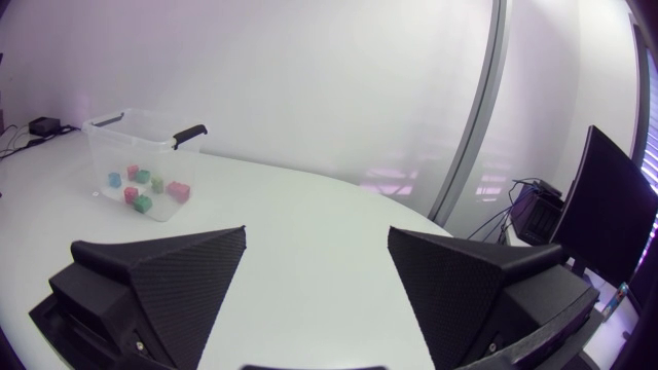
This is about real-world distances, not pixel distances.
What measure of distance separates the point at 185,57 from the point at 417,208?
1.093m

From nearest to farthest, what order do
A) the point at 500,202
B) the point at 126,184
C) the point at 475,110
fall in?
the point at 126,184, the point at 475,110, the point at 500,202

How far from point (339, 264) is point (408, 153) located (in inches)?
22.91

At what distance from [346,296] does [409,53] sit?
0.759m

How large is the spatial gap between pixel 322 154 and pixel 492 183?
91.1 centimetres

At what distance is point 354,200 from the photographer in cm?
69.7

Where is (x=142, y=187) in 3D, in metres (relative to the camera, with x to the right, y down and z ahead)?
(-0.338, 0.028, 0.352)

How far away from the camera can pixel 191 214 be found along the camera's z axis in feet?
1.473

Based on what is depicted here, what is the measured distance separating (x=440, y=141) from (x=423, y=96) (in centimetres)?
20.6

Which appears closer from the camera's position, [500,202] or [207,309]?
[207,309]

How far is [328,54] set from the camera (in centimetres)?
67.9

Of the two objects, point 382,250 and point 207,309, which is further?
point 382,250

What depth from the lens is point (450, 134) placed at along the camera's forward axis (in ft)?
2.762

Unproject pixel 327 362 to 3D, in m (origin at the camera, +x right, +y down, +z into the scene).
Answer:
(0.010, 0.252, 0.237)

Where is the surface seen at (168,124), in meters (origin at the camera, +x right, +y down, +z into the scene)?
(-0.344, -0.110, 0.444)

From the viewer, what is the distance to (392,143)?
2.729ft

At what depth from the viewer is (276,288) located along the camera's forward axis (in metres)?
0.342

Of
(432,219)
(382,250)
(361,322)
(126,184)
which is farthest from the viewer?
(432,219)

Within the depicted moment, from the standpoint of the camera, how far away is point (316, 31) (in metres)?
0.641

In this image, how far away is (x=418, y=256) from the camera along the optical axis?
0.250ft

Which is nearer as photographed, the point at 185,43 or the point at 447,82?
the point at 185,43

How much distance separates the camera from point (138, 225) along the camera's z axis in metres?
0.356

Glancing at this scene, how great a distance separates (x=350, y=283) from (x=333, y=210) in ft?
0.829
